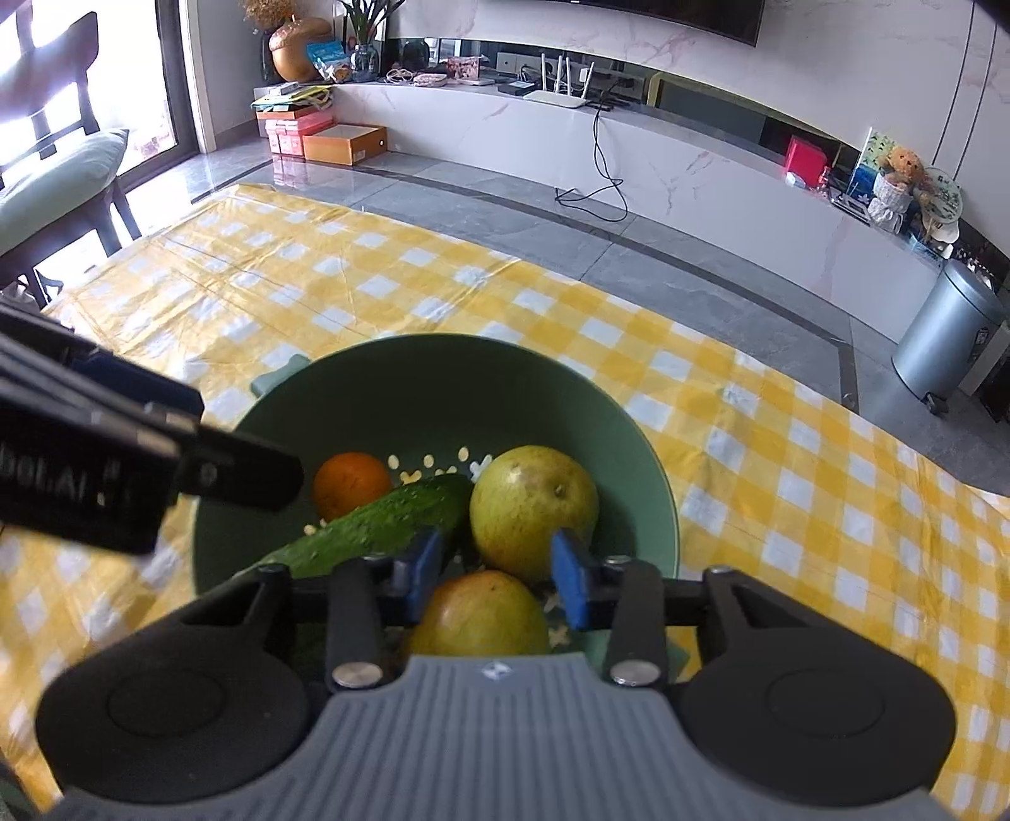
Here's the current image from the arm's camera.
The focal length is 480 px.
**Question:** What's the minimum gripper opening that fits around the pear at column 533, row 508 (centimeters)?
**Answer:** 5.6 centimeters

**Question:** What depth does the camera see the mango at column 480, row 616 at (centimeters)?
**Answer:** 16.7 centimeters

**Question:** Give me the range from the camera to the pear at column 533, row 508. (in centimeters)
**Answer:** 18.8 centimeters

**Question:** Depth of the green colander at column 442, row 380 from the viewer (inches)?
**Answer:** 9.6 inches

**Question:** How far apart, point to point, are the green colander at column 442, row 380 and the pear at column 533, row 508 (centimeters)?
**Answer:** 8.9 centimeters

